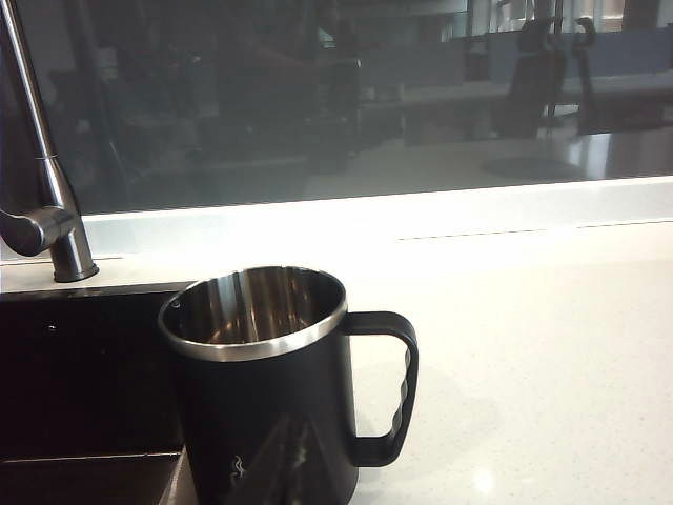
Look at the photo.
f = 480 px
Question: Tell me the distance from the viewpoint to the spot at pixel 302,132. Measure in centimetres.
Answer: roughly 59.3 centimetres

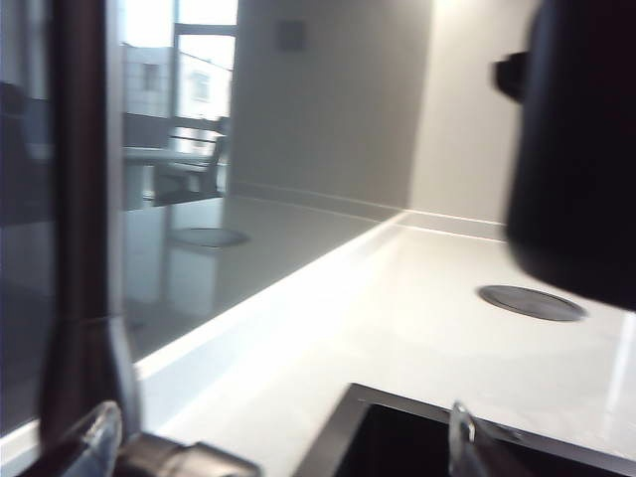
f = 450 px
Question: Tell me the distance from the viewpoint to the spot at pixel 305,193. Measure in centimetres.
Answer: roughly 58.5 centimetres

